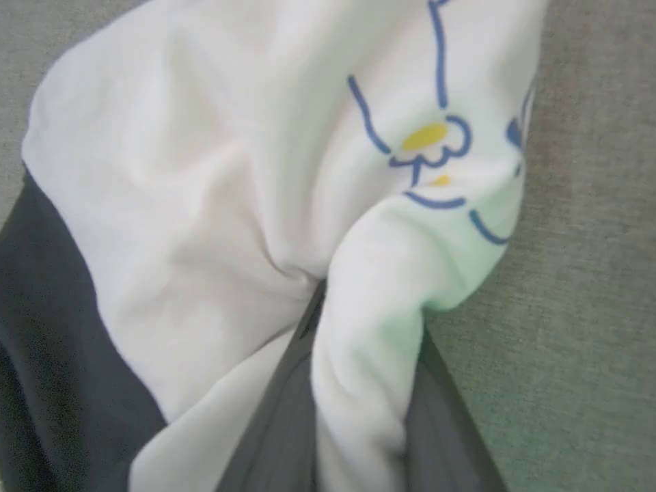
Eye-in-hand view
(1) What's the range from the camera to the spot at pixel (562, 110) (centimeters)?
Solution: 9.0 cm
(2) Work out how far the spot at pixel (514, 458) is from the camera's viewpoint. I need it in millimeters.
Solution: 95 mm
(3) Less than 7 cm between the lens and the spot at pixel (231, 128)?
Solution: nope
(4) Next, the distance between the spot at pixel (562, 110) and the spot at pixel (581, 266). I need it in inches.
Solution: 1.8 in
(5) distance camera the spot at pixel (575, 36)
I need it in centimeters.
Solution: 9.0 cm
